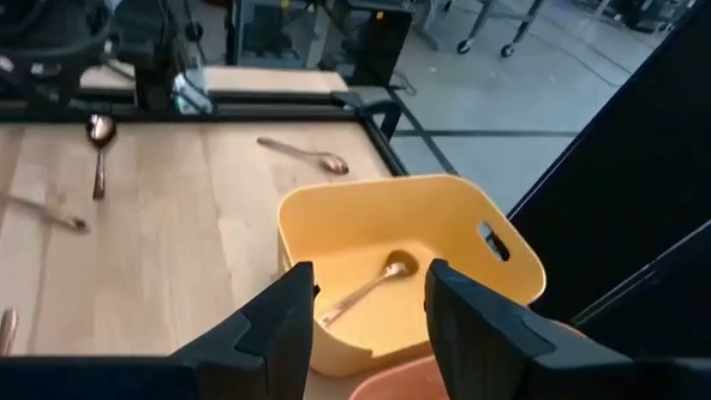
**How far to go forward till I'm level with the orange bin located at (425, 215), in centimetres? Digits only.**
39.8

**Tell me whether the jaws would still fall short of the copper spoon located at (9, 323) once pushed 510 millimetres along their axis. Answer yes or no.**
no

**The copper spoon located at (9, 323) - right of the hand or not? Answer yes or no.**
no

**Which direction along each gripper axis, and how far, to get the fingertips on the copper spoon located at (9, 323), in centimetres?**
left 32.0 / down 17.6 / forward 21.1

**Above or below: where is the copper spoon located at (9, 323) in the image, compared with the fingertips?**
below

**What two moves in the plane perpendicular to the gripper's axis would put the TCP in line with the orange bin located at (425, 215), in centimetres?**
right 11.9 / down 13.7

